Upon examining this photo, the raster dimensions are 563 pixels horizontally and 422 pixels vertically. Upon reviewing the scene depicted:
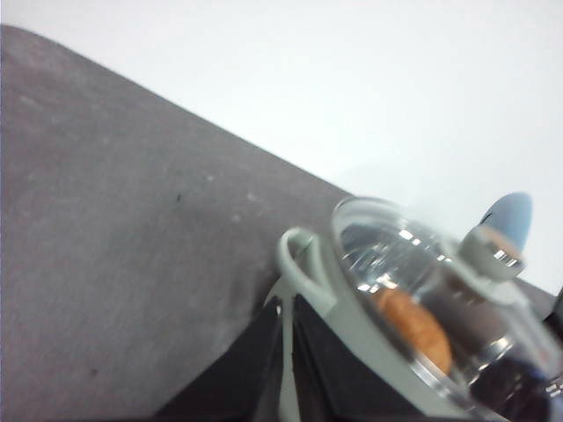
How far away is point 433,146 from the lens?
784 mm

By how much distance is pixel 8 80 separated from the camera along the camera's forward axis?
19.92 inches

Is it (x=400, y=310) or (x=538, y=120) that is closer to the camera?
(x=400, y=310)

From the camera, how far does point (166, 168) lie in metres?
0.538

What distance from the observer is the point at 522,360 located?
0.367m

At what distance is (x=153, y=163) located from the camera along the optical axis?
53.1 cm

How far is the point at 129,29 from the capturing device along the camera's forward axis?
65.9cm

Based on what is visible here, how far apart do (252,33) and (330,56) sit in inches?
5.42

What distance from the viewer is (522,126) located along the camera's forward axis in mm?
771

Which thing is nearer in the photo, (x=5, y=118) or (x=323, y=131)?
(x=5, y=118)

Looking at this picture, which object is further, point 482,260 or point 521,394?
point 521,394

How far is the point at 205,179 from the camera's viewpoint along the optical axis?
0.566m

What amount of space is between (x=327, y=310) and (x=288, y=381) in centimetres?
6.6

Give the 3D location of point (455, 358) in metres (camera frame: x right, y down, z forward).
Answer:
(0.170, 0.155, 0.420)

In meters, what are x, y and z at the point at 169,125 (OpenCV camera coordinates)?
(-0.199, -0.137, 0.645)

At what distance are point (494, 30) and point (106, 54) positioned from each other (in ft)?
2.164

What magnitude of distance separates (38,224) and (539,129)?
835 millimetres

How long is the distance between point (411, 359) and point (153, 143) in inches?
18.33

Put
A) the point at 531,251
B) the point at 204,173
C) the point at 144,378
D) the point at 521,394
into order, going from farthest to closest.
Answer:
the point at 531,251 → the point at 204,173 → the point at 521,394 → the point at 144,378

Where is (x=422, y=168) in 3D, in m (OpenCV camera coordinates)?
(0.262, -0.085, 0.807)

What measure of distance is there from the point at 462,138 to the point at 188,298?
627mm

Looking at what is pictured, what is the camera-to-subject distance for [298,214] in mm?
633

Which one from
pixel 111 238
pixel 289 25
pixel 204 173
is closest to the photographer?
pixel 111 238
